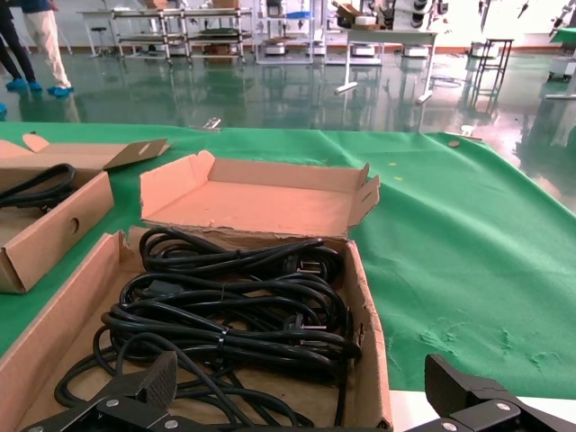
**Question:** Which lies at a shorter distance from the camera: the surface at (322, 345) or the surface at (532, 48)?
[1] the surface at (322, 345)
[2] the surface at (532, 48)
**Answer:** [1]

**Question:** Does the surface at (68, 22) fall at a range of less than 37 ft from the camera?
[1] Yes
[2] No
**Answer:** [1]

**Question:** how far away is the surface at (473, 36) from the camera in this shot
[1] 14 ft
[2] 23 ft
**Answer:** [1]

